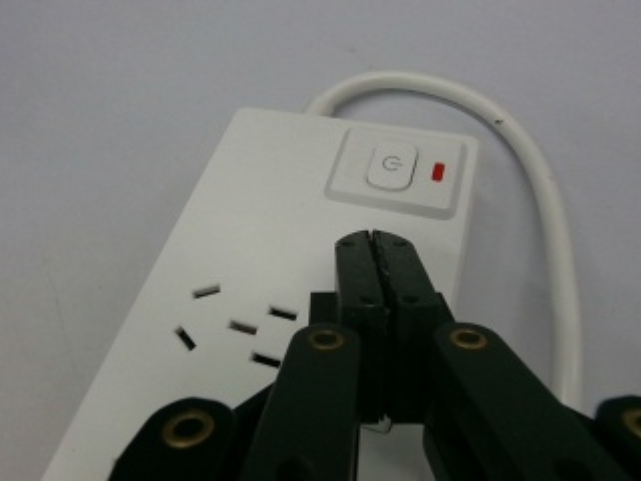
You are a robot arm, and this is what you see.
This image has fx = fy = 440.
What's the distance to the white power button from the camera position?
The depth is 132 mm.
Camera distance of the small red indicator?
The small red indicator sits about 129 mm away.
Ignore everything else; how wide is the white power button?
I'd put it at 13 mm.
